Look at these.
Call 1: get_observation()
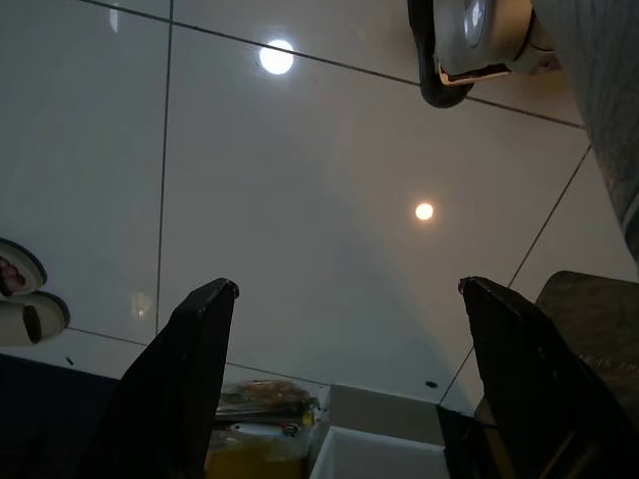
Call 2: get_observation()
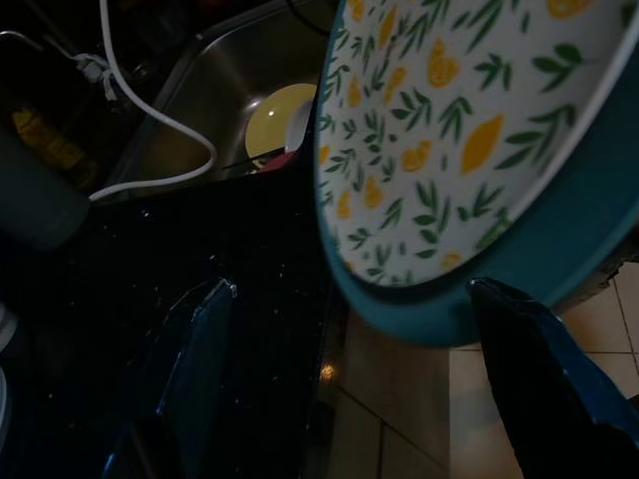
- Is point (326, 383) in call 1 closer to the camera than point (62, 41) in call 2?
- no
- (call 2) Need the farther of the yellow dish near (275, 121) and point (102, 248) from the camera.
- the yellow dish near (275, 121)
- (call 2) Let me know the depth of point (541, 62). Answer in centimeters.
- 11.3 centimeters
